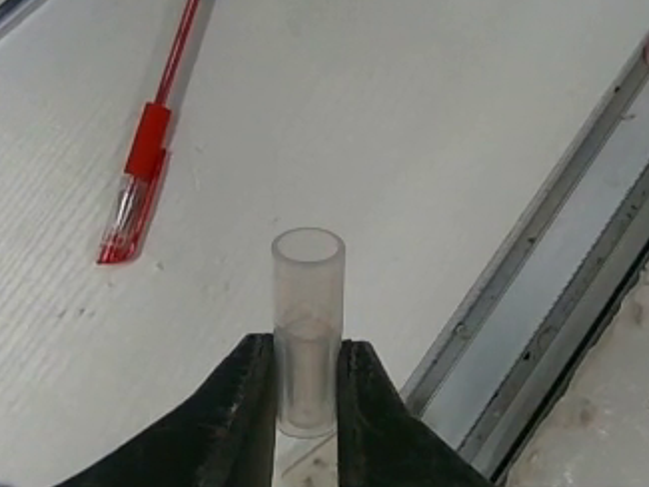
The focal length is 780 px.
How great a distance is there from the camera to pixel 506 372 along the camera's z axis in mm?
316

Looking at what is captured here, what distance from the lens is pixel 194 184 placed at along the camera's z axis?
1.017 feet

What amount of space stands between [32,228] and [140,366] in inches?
2.70

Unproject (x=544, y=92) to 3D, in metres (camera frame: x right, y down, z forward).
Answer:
(0.089, -0.061, 0.316)

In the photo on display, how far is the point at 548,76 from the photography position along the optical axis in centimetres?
31.7

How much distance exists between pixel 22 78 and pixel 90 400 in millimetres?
129

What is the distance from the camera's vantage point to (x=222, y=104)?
312mm

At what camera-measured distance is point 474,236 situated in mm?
312

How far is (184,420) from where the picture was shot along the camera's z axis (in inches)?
3.94

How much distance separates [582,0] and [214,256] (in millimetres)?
182

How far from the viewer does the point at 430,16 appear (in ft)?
1.039

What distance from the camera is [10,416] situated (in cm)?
30.2

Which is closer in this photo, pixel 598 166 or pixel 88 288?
pixel 88 288

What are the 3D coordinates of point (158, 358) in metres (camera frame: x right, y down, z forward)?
(-0.065, 0.045, 0.305)

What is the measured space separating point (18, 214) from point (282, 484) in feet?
0.485

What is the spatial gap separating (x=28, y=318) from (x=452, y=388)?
0.170m

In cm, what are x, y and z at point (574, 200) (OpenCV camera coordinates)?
(10.4, -1.8, 32.6)

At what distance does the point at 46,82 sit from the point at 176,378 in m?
0.127

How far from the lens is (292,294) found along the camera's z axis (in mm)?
127
